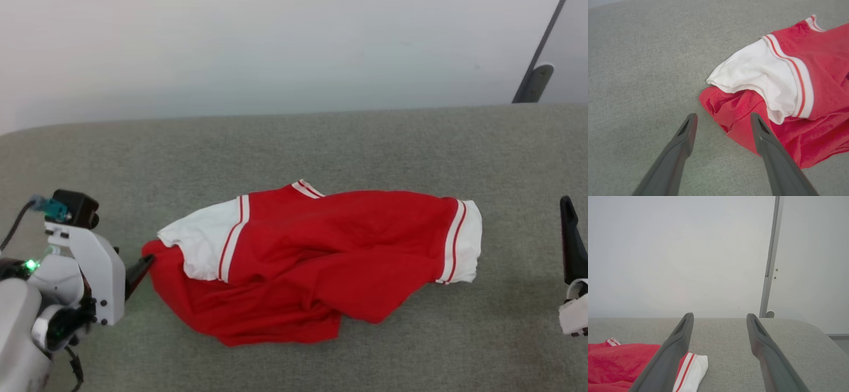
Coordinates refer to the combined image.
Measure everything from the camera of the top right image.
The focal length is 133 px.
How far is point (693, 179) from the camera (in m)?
0.16
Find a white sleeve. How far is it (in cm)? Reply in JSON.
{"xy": [759, 73], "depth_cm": 15.7}
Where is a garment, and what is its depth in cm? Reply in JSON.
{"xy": [824, 82], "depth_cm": 14.2}
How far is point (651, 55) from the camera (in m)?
0.20
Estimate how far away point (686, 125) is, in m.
0.09
